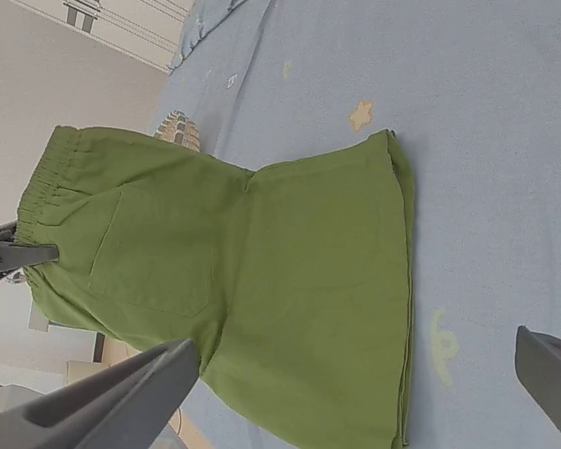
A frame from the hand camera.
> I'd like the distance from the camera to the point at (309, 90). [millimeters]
Maybe 434 mm.
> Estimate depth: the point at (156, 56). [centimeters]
That's 227.4 cm.
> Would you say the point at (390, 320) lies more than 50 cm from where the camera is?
no
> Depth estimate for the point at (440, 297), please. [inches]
It's roughly 9.0 in from the lens.
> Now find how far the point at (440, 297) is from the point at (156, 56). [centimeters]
Just about 259.7 cm.
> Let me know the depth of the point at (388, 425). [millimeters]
Looks like 219 mm.
